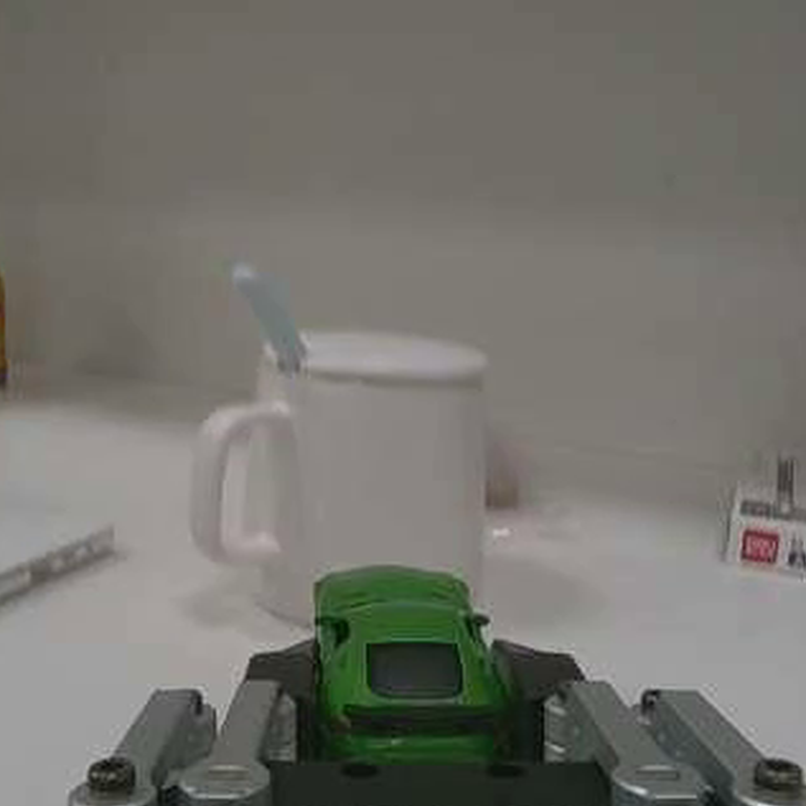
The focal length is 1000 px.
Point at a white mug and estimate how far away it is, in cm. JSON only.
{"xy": [367, 438], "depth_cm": 33.7}
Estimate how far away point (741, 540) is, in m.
0.440
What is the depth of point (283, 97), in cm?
70.0
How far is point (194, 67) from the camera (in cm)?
72.7
